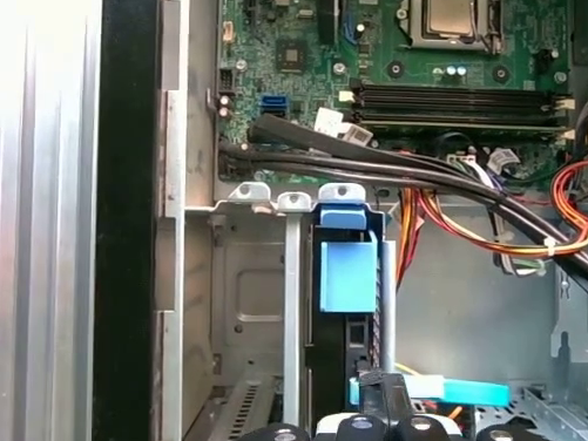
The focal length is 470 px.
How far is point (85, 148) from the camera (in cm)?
31.9
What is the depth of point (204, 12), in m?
0.27
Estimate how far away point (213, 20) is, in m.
0.29
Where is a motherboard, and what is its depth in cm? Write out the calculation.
Location: (423, 29)
Edges: (221, 28), (568, 42)
Size in the image = sqrt((568 - 221)**2 + (42 - 28)**2) = 347 px
True size ~ 24.4 cm
Depth = focal length * true size / size in the image = 470 * 24.4 / 347 = 33.0 cm
